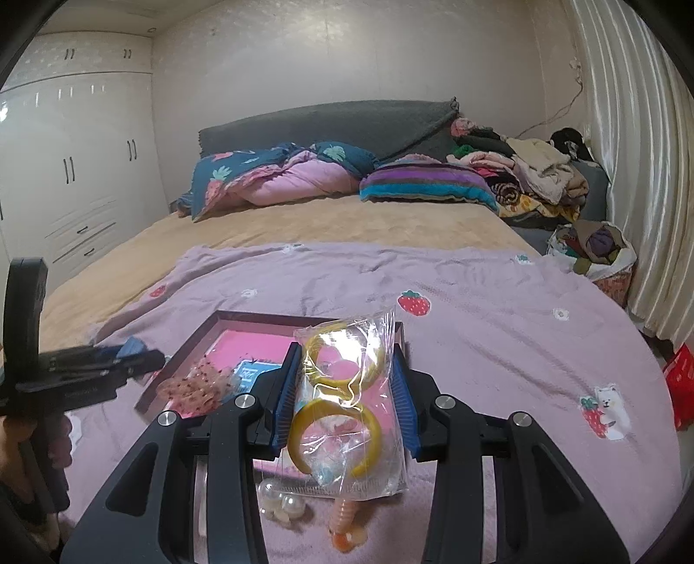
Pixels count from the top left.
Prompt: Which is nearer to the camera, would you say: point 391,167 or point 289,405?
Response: point 289,405

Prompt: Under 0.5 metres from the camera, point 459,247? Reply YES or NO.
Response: NO

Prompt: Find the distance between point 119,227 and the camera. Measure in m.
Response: approx. 1.76 metres

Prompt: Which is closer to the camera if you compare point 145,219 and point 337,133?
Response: point 337,133

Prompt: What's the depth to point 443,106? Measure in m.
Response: approx. 1.59 metres

